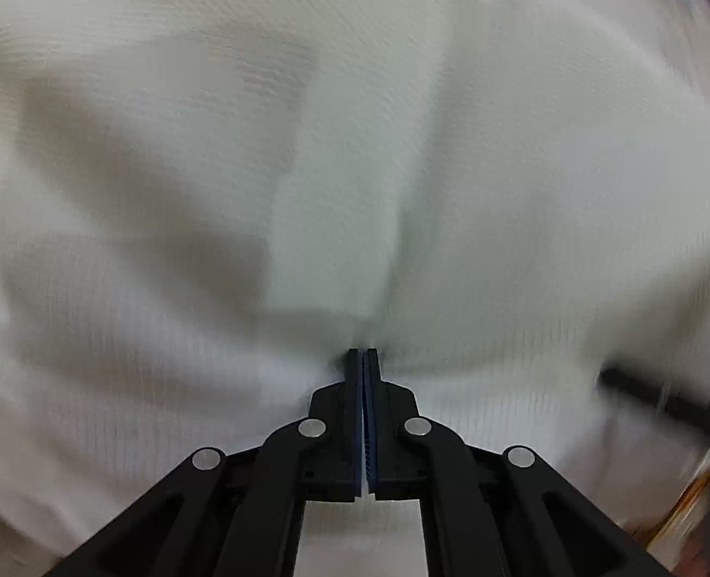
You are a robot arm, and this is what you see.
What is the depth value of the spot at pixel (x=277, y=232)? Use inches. ~3.5 inches
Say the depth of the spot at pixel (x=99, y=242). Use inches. ~3.2 inches
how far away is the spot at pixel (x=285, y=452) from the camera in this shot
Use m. ~0.067 meters
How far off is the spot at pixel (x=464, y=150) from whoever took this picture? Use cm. ~9.2 centimeters
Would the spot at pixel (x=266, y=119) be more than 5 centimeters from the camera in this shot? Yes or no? yes
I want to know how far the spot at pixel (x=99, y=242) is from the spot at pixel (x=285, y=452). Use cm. ~8.2 centimeters
